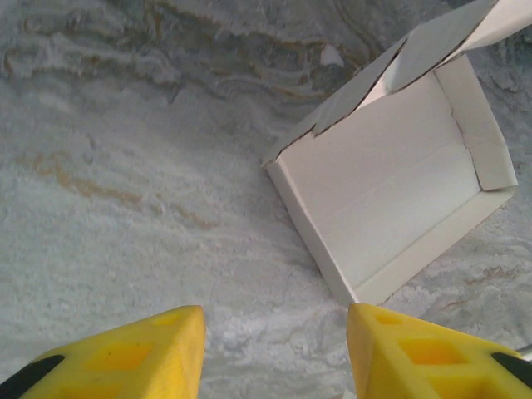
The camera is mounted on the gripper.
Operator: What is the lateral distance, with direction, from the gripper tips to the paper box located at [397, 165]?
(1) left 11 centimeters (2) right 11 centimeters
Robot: (2)
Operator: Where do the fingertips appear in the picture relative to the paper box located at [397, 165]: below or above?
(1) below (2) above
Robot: (1)
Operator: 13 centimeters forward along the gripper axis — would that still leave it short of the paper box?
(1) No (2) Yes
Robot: (2)
